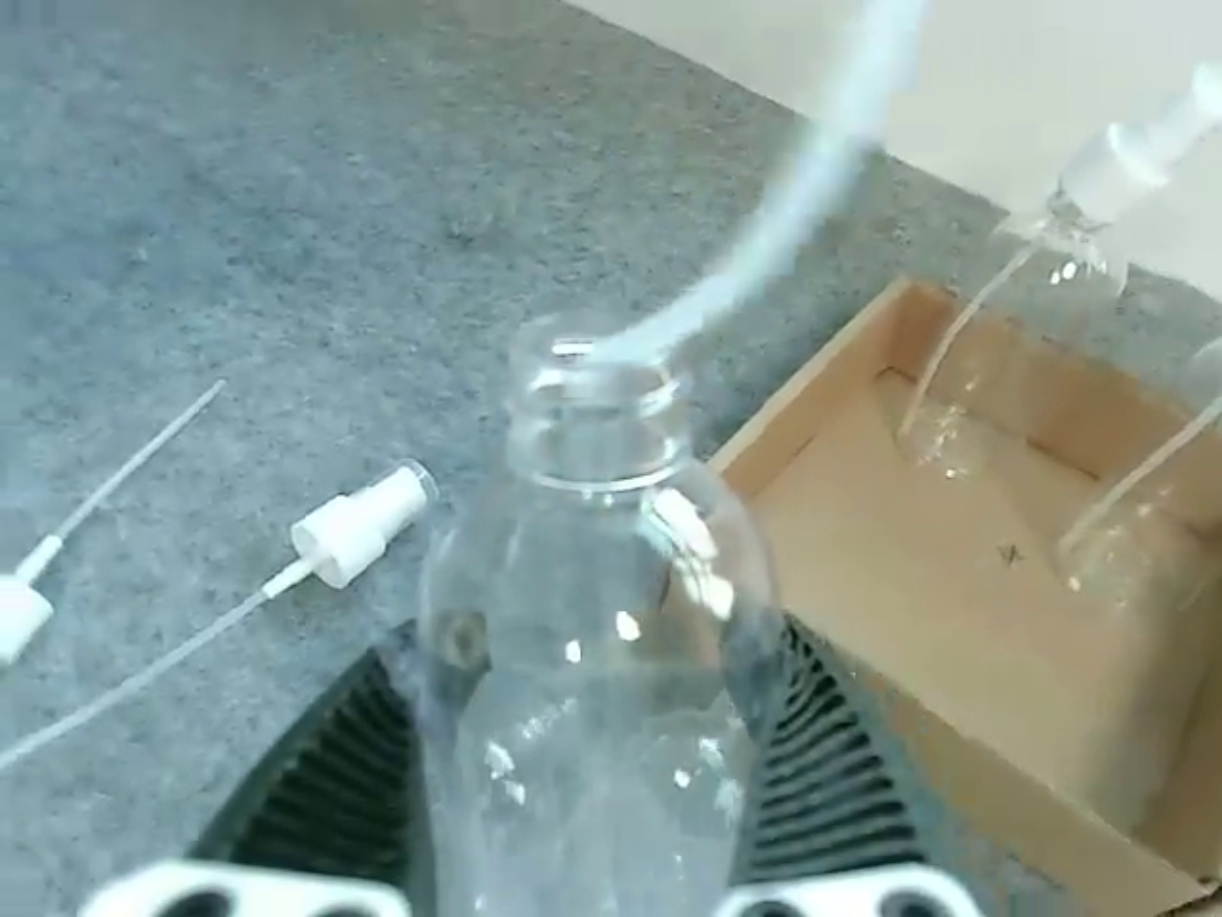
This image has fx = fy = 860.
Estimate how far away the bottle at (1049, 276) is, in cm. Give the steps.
True size ≈ 13.3 cm
Edge pixels: (924, 464), (1165, 103)
Size in pixels = √((1165 − 924)² + (464 − 103)²) = 434 px
Distance = focal length × true size / size in pixels = 860 × 13.3 / 434 = 26.4 cm
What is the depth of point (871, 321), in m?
0.301
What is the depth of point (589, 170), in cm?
41.9
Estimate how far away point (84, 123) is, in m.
0.406
